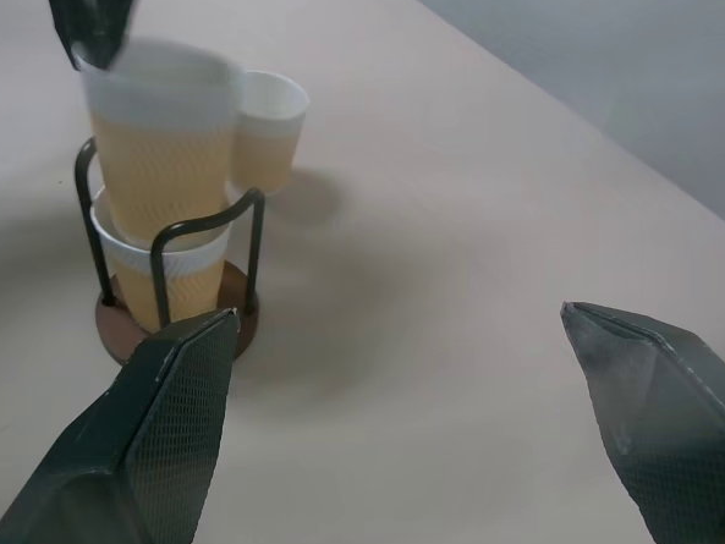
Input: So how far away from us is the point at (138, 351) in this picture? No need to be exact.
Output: 7 cm.
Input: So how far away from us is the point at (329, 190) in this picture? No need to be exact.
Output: 44 cm.
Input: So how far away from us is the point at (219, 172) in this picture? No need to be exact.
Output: 24 cm.
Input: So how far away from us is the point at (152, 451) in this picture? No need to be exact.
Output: 6 cm.
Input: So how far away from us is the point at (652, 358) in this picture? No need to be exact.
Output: 7 cm.
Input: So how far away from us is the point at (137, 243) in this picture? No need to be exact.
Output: 25 cm.
